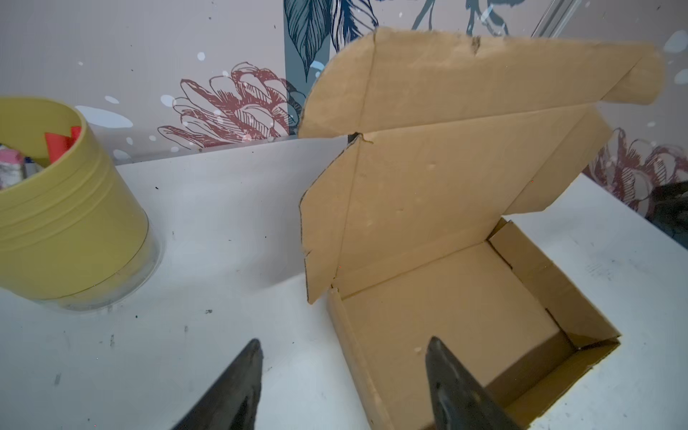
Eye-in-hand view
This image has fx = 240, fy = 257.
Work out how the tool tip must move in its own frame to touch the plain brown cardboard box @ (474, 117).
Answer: Right by 3.7 inches, then up by 2.6 inches, then forward by 4.6 inches
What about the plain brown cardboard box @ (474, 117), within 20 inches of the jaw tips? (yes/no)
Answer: Yes
